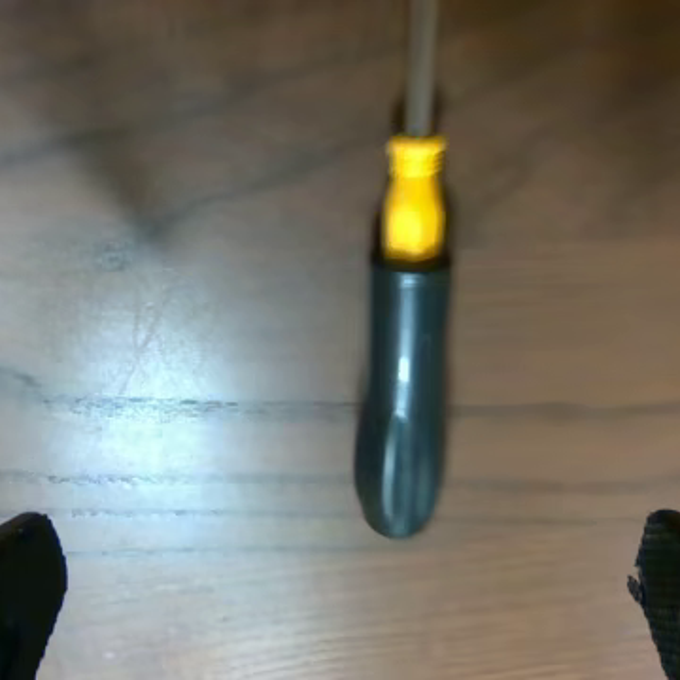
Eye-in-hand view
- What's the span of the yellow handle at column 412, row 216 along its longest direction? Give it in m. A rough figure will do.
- Best guess, 0.02 m.
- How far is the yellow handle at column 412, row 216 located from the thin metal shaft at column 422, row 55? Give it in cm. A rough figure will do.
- My estimate is 3 cm.
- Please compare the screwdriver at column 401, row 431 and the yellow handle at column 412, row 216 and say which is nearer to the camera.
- The yellow handle.
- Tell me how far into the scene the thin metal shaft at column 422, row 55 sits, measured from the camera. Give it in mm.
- Estimated at 116 mm.
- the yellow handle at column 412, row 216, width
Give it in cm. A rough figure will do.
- Somewhere near 1 cm.
